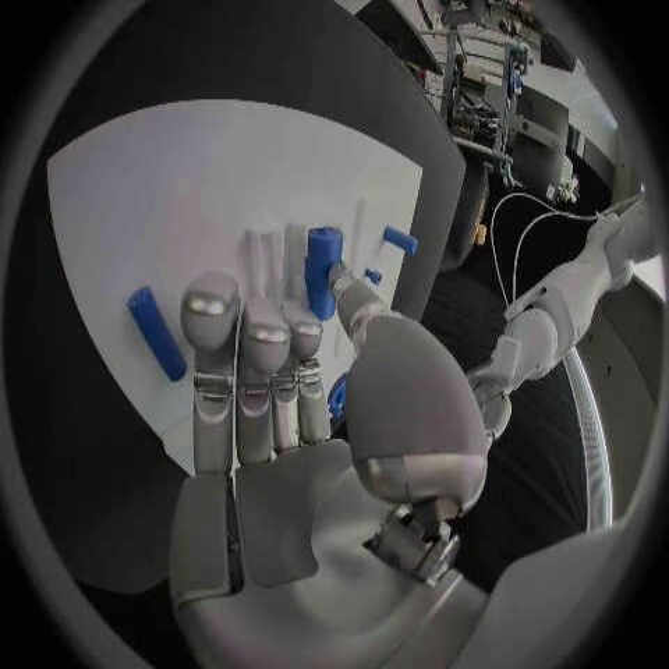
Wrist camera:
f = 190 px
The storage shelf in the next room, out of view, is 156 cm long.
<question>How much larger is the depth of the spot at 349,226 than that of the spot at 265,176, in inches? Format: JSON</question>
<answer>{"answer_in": 2.8}</answer>
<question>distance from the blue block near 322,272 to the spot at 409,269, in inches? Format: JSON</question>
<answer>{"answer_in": 11.8}</answer>
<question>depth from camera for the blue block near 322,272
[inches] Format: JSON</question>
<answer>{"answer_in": 5.1}</answer>
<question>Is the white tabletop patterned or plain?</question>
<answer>It looks plain, with no printed pattern.</answer>
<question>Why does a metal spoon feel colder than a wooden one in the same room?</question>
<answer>Metal conducts heat away from your hand faster than wood does.</answer>
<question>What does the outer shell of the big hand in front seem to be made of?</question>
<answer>It seems to be made of smooth grey plastic or metal.</answer>
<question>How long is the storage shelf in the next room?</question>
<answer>The storage shelf is 156 cm long.</answer>
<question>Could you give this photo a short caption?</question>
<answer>Robot hand reaching over a tabletop</answer>
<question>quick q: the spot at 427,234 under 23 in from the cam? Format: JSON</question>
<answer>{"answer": true}</answer>
